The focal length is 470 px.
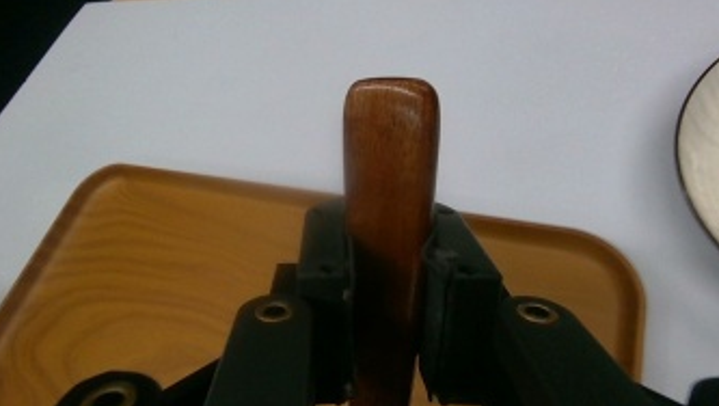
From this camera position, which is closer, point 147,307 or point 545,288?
point 545,288

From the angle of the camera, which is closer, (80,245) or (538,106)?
(538,106)

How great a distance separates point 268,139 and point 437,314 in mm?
282

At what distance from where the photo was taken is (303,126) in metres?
0.339

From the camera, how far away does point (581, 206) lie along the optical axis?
0.829 ft

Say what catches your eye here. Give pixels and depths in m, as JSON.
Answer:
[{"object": "spoon", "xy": [391, 251], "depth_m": 0.085}]

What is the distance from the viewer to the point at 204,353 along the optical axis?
26.2cm

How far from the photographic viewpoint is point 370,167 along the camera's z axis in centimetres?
8.0

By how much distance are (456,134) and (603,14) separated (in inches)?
5.06

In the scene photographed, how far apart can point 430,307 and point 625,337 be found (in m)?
0.171

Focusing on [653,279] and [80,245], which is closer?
[653,279]

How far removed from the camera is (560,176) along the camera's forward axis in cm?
26.5

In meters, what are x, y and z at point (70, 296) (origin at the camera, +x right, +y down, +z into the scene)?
(-0.201, 0.065, 0.311)

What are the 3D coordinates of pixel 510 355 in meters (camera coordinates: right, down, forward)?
(0.021, 0.021, 0.066)

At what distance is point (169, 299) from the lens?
28.8cm

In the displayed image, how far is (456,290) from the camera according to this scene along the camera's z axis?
7.4 cm

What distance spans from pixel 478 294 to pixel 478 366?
13 millimetres

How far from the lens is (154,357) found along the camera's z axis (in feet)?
0.882
